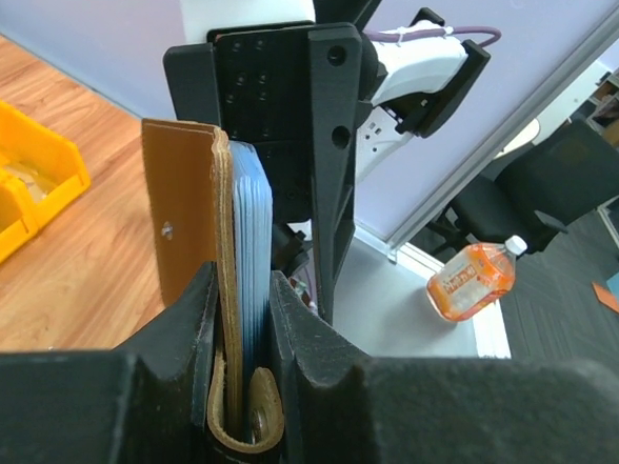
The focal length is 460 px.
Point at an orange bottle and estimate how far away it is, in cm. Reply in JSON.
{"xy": [476, 279], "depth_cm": 82.3}
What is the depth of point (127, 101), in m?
0.979
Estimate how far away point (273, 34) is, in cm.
19.0
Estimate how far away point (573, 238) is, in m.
3.964
